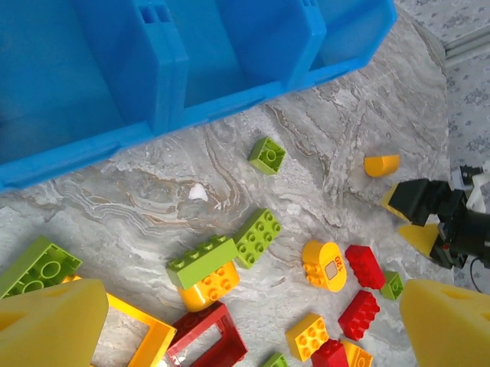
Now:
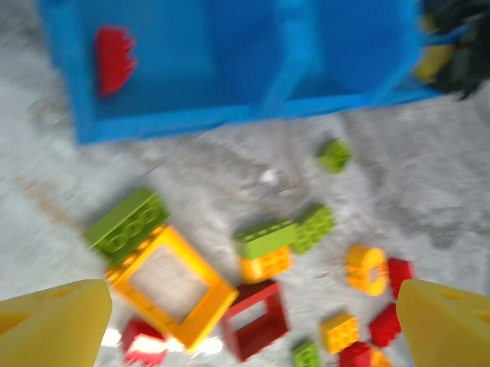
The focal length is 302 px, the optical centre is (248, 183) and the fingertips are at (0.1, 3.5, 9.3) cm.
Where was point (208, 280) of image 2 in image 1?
[146, 320]
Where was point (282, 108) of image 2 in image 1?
[185, 117]
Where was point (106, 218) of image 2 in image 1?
[2, 280]
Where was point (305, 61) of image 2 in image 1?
[186, 64]
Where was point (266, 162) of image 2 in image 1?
[191, 178]
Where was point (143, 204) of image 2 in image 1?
[40, 257]
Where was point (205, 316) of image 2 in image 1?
[148, 358]
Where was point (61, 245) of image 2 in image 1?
out of view
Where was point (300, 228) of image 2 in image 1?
[241, 240]
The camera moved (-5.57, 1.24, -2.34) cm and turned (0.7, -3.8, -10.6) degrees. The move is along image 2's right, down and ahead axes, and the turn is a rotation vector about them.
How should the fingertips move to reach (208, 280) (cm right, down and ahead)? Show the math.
In image 1: (146, 320)
Lens distortion: small
Without the rotation = (146, 320) rotated by (-0.7, 3.8, 10.6) degrees = (144, 302)
Parallax in x = 144 - 208 = -64 px
Pixels from centre = 144 - 248 = -104 px
Depth = (focal length × move right - pixels from centre × move ahead) / parallax = (302 × (-5.57) - (-104) × (-2.34)) / (-64) = (-1682.14 - 243.36) / (-64) = -1925.5 / (-64) = 30.1 cm
Right of the camera = (x - centre x) × depth / focal length = (208 - 248) × 30.1 / 302 = -4.0 cm
Down from the camera = (y - centre y) × depth / focal length = (280 - 183) × 30.1 / 302 = 9.7 cm
From the fingertips = (right, down, depth) - fingertips = (-4.0, 9.7, 30.1) - (0.1, 3.5, 9.3) = (-4.1, 6.2, 20.8) cm
Would the fingertips close on that exact spot? no
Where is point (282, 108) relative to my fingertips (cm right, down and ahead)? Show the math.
In image 1: (185, 117)
Lens distortion: small
Without the rotation = (185, 117) rotated by (-0.7, 3.8, 10.6) degrees = (218, 113)
Parallax in x = 218 - 282 = -64 px
Pixels from centre = 218 - 248 = -30 px
Depth = (focal length × move right - pixels from centre × move ahead) / parallax = (302 × (-5.57) - (-30) × (-2.34)) / (-64) = (-1682.14 - 70.2) / (-64) = -1752.34 / (-64) = 27.4 cm
Right of the camera = (x - centre x) × depth / focal length = (282 - 248) × 27.4 / 302 = 3.1 cm
Down from the camera = (y - centre y) × depth / focal length = (108 - 183) × 27.4 / 302 = -6.8 cm
From the fingertips = (right, down, depth) - fingertips = (3.1, -6.8, 27.4) - (0.1, 3.5, 9.3) = (3.0, -10.3, 18.1) cm
Would the fingertips close on that exact spot? no
